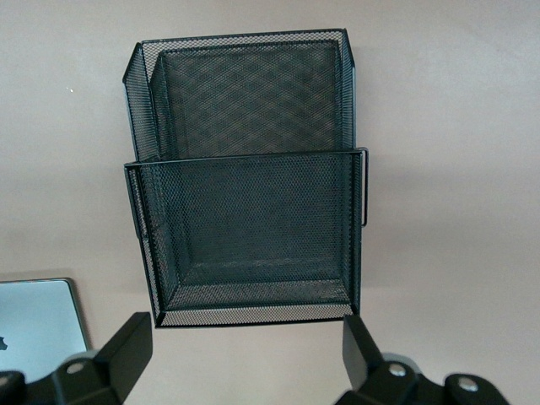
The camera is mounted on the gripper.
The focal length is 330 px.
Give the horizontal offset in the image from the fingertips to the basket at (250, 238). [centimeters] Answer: Left by 2.0cm.
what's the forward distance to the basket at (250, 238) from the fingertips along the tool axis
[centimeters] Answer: Roughly 35.0cm.
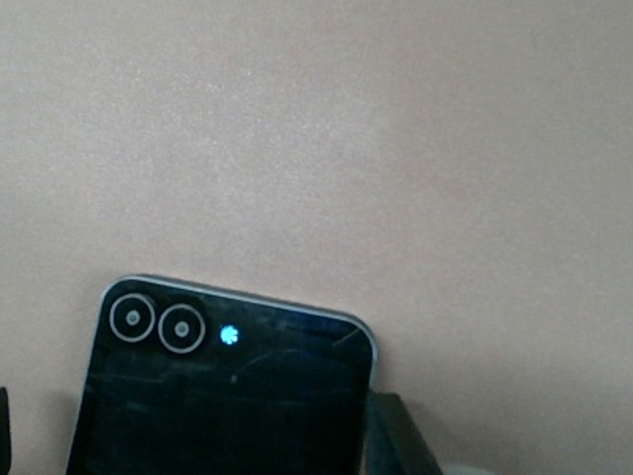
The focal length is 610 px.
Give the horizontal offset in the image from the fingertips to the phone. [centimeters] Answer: Right by 0.7cm.
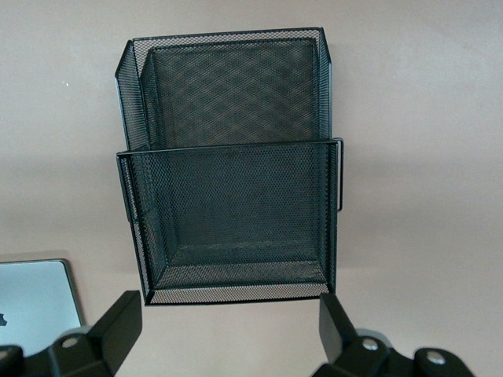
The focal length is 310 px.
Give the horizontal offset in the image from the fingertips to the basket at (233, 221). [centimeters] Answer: Left by 2.0cm.
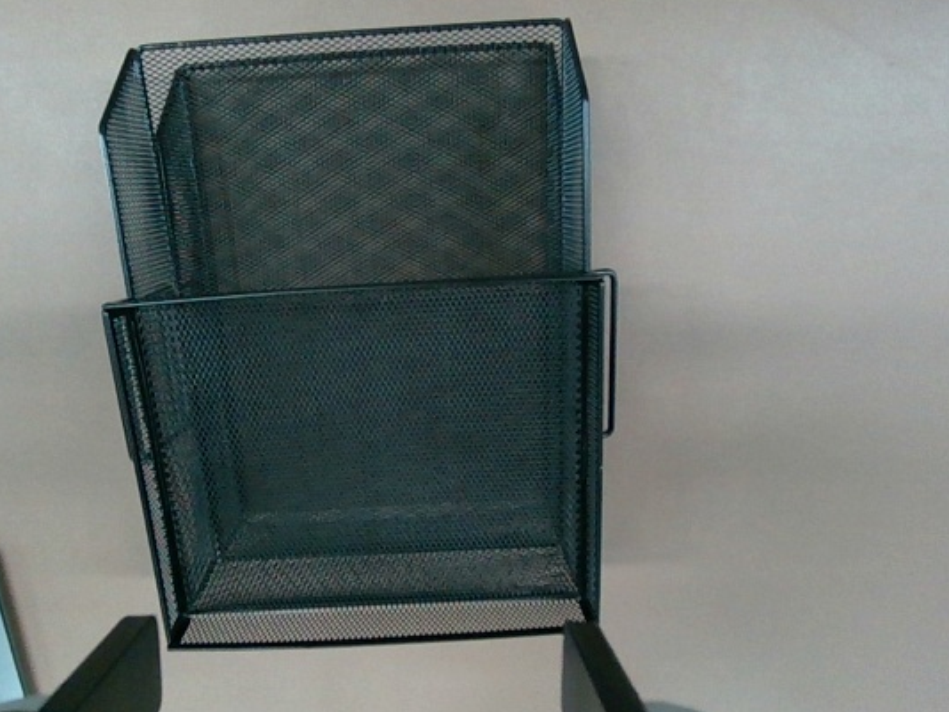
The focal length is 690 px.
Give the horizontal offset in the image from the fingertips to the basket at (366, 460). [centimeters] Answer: Left by 2.0cm.
